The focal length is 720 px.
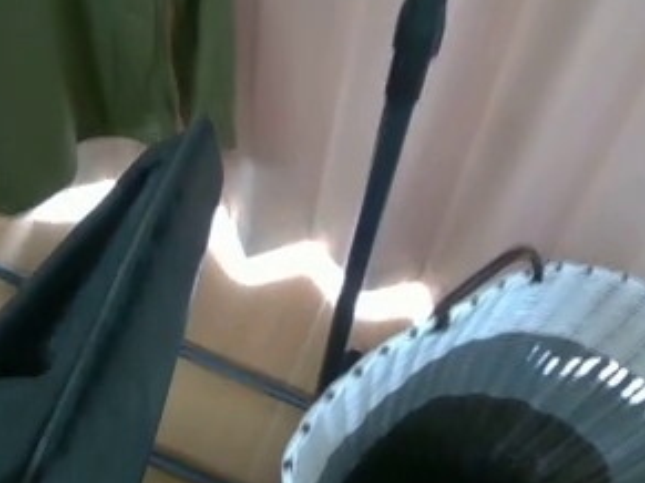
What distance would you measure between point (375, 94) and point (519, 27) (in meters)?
0.206

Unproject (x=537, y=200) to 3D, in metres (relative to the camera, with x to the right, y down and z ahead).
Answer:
(0.279, -0.053, 0.904)

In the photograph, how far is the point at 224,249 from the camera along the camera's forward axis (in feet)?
3.996

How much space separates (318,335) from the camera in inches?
45.41

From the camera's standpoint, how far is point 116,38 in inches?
31.75

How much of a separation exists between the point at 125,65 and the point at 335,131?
0.858ft

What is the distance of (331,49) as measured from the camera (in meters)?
0.828

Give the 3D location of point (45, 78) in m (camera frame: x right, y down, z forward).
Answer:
(-0.284, -0.171, 0.786)

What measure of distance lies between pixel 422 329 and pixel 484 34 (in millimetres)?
315

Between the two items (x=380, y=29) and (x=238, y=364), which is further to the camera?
(x=238, y=364)

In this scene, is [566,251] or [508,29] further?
[566,251]

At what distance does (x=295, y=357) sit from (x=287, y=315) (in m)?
0.071

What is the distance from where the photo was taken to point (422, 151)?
2.962 feet

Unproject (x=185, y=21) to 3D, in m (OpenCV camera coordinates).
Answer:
(-0.153, -0.251, 0.828)

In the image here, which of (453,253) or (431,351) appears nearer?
(431,351)

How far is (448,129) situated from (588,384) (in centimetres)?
36.0

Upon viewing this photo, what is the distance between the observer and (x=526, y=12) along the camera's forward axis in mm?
694

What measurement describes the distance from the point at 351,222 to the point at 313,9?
35.7 centimetres

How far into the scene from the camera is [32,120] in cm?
80.0

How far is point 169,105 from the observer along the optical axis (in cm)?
90.1

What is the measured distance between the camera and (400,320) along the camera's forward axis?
1153 millimetres
